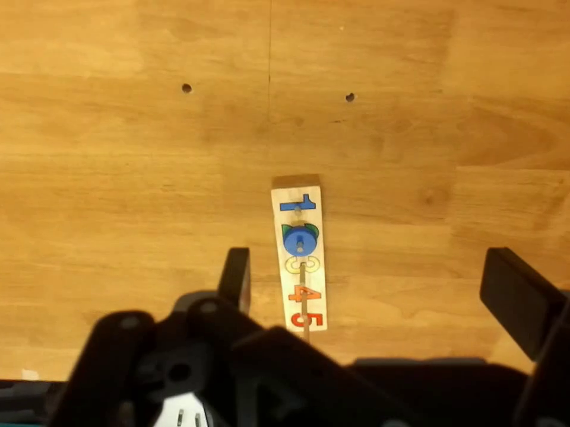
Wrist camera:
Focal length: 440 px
> From where this photo was taken, how far away is the blue disk @ (300, 241)? In centimetres, please.
49.3 centimeters
> Camera-to-wooden rack @ (293, 279) range? In centimetres, please.
53.3 centimeters
> What depth does the camera see the point at (127, 364) at? In centimetres, please.
9.1 centimeters
> Looking at this photo, is the point at (105, 238) or the point at (523, 264) farther from where the picture was taken?
The point at (105, 238)
